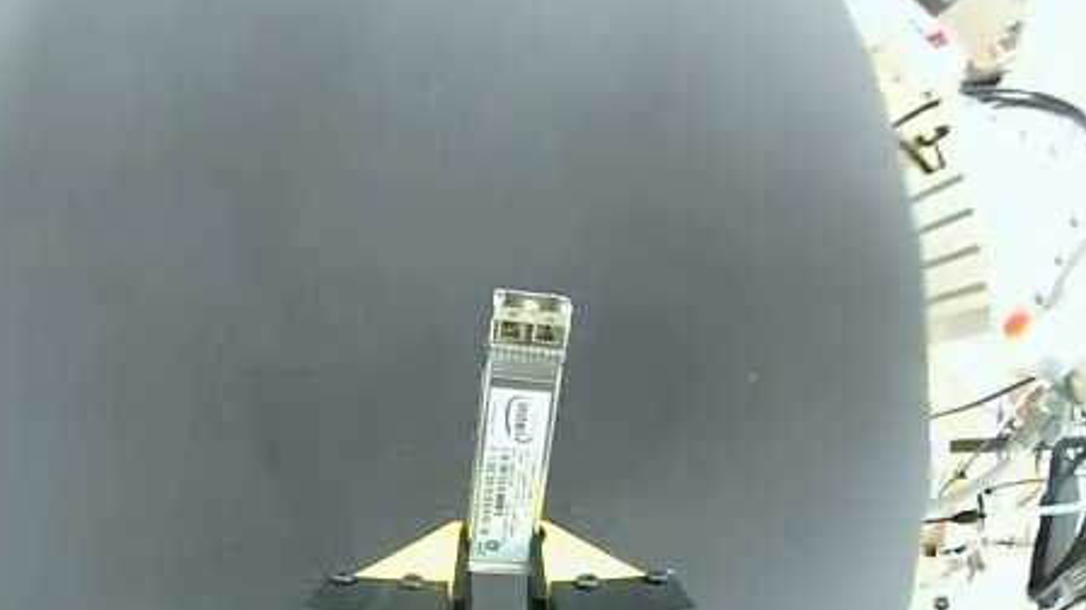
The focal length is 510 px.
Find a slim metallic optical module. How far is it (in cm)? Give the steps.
Position in the image: (530, 323)
Opposite edges: (480, 428), (549, 438)
Apparent span = √((549 − 480)² + (438 − 428)²) = 70 px
Actual span ≈ 1.3 cm
Distance from the camera = focal length × actual span / apparent span = 510 × 1.3 / 70 = 9.5 cm
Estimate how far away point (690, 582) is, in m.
0.14
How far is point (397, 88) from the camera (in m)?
0.15
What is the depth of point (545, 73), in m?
0.16
